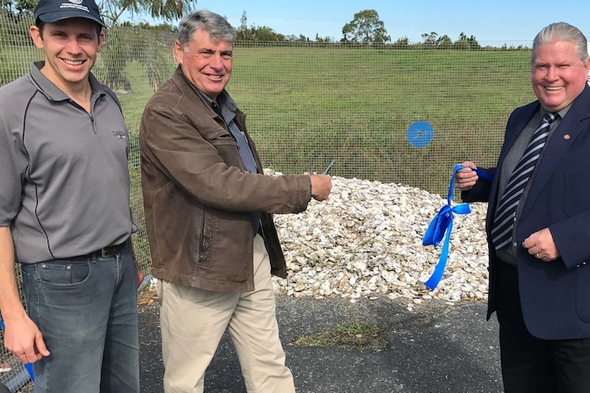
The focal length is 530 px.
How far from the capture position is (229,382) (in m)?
3.76

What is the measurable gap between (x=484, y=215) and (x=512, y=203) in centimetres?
509

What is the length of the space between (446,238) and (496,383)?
4.79 feet

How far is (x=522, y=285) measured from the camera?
2177 mm

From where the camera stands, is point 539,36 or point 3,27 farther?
point 3,27

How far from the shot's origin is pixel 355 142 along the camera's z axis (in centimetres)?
899

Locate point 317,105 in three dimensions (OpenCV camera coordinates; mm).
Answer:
(404, -1645, 9530)

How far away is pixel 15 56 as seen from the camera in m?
4.16

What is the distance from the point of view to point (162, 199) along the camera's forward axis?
2.39 metres

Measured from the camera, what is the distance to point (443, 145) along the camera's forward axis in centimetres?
887

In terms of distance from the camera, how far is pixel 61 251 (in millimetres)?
2057

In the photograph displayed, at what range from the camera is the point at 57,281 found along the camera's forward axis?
6.79 ft

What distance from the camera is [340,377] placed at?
375cm

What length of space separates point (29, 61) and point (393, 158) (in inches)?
232

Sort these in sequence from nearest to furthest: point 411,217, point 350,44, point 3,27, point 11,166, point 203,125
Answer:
point 11,166 → point 203,125 → point 3,27 → point 411,217 → point 350,44

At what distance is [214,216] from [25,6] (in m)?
4.58

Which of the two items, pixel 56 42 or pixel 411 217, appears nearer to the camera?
pixel 56 42

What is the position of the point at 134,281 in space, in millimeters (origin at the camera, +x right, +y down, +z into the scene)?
(-740, 390, 2447)

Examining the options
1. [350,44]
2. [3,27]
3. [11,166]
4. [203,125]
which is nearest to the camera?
[11,166]

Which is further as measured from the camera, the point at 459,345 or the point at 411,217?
the point at 411,217

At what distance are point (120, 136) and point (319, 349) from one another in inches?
102

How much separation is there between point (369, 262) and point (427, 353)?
166 cm

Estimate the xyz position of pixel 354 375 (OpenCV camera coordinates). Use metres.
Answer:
(0.43, 1.29, 3.76)
